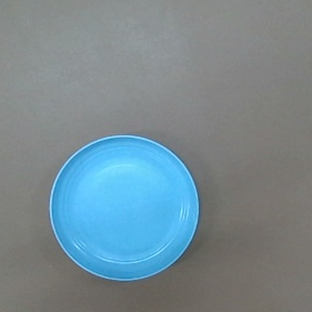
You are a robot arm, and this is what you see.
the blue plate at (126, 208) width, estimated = 19.9 cm
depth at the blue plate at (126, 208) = 59.1 cm
